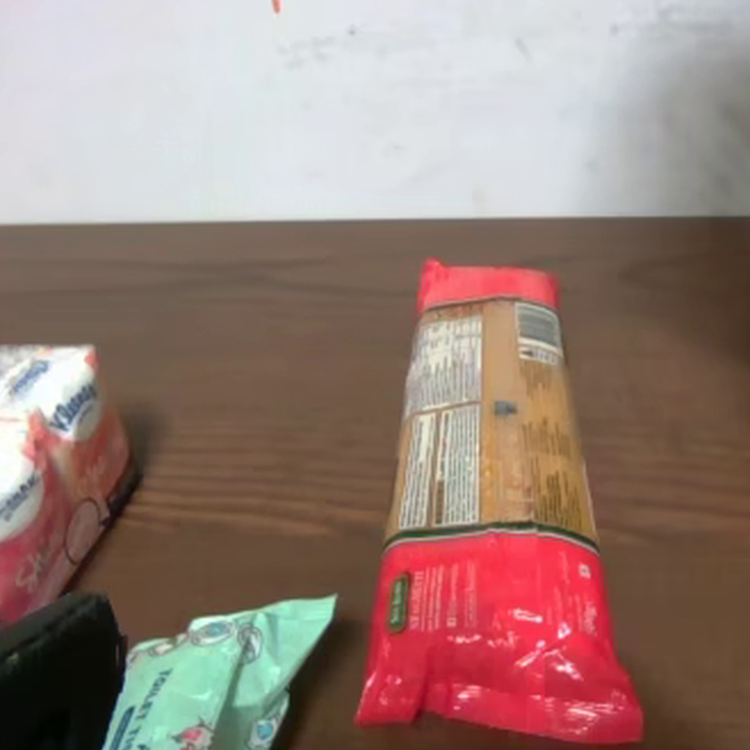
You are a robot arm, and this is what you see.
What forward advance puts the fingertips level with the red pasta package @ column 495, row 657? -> ~10.8 centimetres
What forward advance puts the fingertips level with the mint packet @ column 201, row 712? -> ~7.4 centimetres
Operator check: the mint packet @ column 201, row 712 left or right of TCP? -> Left
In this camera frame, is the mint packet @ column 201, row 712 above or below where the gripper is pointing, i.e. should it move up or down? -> Down
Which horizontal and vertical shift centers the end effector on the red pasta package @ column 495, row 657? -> 0.7 centimetres right, 11.9 centimetres down
